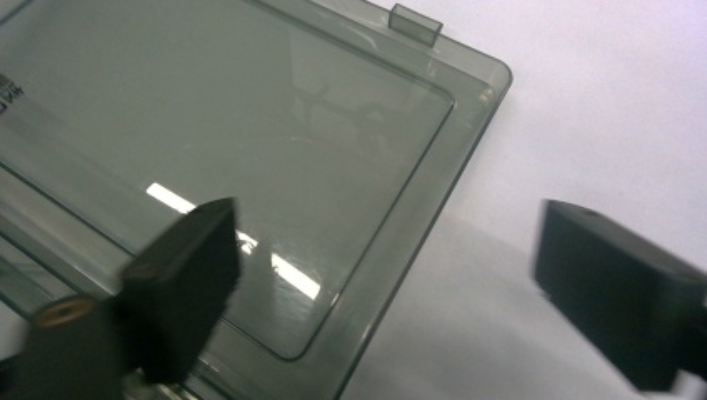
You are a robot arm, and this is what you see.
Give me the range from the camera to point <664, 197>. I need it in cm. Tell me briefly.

Depth: 12.6 cm.

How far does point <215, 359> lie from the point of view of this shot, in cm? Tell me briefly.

About 12.2 cm.

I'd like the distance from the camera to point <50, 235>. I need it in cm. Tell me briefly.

Point <50, 235> sits about 13.6 cm away.

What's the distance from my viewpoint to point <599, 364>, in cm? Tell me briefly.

11.6 cm.

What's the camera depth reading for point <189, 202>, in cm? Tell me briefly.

Approximately 13.7 cm.

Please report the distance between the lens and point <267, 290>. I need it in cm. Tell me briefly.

Depth: 12.7 cm.

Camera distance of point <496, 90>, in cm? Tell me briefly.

Depth: 13.9 cm.

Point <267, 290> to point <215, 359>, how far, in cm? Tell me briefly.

Straight line: 2.8 cm.

